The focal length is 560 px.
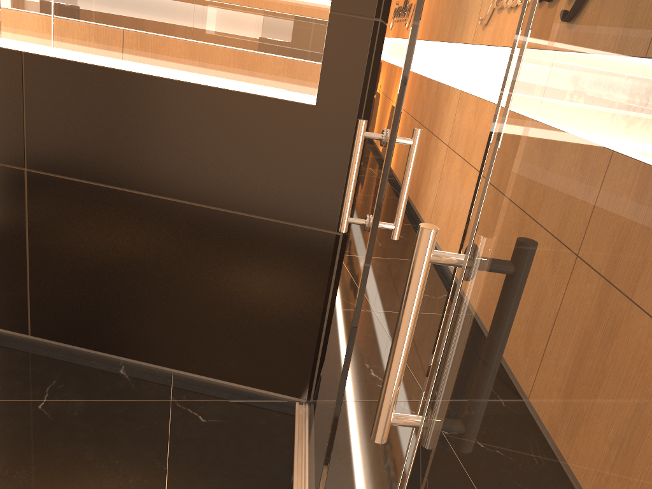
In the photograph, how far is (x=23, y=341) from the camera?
9.61ft

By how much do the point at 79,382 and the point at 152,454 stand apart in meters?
0.61

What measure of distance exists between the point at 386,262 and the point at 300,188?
2.52 m

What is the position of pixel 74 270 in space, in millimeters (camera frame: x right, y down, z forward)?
(-1217, 128, 2728)

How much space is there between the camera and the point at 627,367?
332 mm

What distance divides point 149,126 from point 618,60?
7.53ft

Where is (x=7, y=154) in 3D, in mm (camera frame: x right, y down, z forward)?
(-1457, -412, 2581)

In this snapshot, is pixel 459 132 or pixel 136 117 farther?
pixel 459 132

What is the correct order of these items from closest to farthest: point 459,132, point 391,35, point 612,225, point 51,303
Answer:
point 612,225, point 391,35, point 51,303, point 459,132

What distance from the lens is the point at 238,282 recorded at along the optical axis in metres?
2.61

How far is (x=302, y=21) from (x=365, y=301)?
2275 millimetres

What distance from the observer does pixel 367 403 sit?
291cm

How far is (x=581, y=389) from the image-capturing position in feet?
1.23

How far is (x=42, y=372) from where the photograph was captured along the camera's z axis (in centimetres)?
272

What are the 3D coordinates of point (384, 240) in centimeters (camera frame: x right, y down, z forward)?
(56, -4, 538)

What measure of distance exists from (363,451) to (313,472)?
58 centimetres

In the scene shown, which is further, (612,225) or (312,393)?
(312,393)

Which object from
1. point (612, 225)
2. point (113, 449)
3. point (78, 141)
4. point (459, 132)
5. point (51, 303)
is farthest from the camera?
point (459, 132)

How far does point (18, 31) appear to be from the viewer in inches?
94.2

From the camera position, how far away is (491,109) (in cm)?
429

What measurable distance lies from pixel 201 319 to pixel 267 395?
0.51m

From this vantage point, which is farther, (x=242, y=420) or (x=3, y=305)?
(x=3, y=305)

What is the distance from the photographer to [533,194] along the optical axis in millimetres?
488
